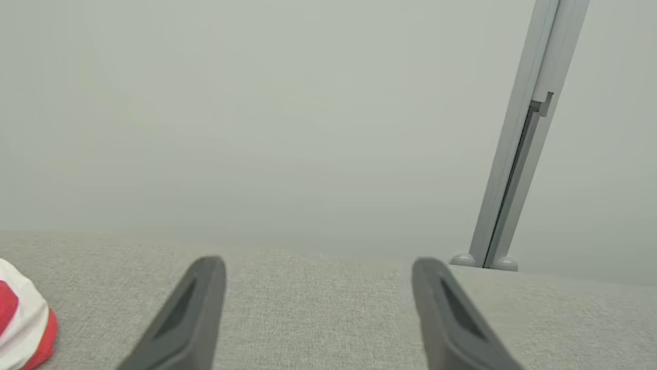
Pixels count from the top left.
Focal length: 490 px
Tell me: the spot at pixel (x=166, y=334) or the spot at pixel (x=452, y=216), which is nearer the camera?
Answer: The spot at pixel (x=166, y=334).
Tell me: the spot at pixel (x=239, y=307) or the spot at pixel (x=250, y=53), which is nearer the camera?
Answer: The spot at pixel (x=239, y=307).
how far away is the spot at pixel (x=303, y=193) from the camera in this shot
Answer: 0.745 m.
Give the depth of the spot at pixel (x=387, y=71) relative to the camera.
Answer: 0.682 m.
